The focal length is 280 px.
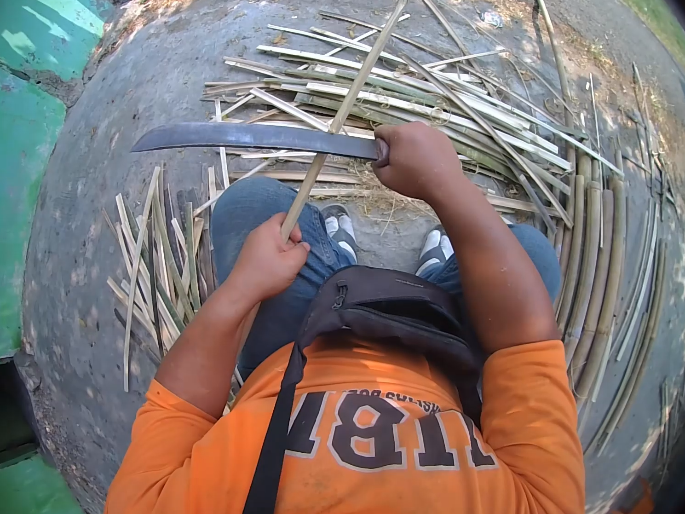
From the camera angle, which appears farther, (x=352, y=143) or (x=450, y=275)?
(x=450, y=275)

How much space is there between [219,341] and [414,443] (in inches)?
9.14

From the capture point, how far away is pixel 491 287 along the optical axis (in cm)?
27.2

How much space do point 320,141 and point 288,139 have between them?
0.037 meters

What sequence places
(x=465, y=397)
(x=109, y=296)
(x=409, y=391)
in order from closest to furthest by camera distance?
(x=409, y=391) < (x=465, y=397) < (x=109, y=296)

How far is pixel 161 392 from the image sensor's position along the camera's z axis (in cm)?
25.0

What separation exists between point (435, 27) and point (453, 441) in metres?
1.270

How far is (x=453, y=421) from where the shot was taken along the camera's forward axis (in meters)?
0.231

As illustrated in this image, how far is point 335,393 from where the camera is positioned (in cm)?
26.2

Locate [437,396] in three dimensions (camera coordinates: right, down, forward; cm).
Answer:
(11.5, 16.2, 29.2)

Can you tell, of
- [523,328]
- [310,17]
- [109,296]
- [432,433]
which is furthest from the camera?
[310,17]

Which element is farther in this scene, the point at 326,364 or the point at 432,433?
the point at 326,364

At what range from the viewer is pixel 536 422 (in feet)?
0.602

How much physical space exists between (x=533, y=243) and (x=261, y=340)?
1.387 feet

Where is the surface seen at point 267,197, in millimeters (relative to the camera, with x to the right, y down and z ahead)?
(-105, -84, 383)

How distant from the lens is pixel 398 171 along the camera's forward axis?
311 millimetres

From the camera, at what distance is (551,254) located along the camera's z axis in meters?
0.329

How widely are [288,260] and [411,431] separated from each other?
0.753 feet

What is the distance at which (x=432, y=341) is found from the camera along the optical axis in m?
0.271

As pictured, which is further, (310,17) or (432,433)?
(310,17)

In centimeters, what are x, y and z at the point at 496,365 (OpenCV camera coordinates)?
(18.0, 12.3, 27.4)

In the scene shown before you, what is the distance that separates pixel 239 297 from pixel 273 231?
0.088 meters

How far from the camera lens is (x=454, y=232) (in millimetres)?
302
